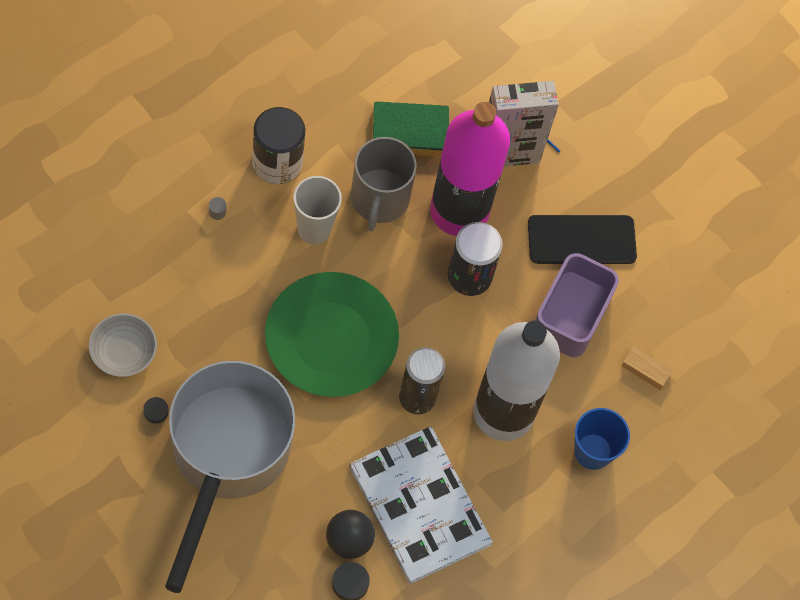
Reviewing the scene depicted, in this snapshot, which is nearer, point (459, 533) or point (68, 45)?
point (459, 533)

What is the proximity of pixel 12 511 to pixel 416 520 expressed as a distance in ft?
1.809

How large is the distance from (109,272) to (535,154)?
2.122 ft

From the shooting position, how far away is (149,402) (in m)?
2.901

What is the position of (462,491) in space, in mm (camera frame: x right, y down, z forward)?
(87, 265, 2885)

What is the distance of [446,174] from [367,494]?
45.7 centimetres

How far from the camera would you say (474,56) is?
3166 mm

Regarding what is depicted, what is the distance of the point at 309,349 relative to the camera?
2.960 m

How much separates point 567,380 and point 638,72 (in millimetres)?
519

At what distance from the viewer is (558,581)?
2.864m

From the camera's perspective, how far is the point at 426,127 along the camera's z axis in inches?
121.34

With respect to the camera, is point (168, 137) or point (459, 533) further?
point (168, 137)

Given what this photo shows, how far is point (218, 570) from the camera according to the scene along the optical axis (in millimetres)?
2832

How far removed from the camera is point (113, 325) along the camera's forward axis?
294.1 cm

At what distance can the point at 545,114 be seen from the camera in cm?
295.5

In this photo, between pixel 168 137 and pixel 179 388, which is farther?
pixel 168 137

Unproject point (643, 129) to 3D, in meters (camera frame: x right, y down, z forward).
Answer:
(0.367, -0.257, 3.142)
